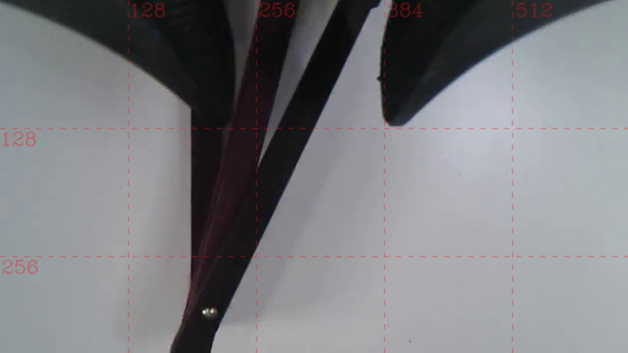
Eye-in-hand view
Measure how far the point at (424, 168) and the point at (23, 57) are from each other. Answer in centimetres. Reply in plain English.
Just about 14 cm.
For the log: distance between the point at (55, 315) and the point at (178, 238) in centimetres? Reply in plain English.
approx 6 cm
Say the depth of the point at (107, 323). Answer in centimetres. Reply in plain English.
I'd say 18 cm.
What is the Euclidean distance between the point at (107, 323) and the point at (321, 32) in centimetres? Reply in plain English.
14 cm or so.
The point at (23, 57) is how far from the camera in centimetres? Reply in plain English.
14 cm.
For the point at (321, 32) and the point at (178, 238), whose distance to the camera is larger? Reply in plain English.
I'd go with the point at (178, 238).
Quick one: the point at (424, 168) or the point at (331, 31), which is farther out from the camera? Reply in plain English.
Farther: the point at (424, 168)
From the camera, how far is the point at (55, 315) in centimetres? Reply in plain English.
Close to 17 cm.
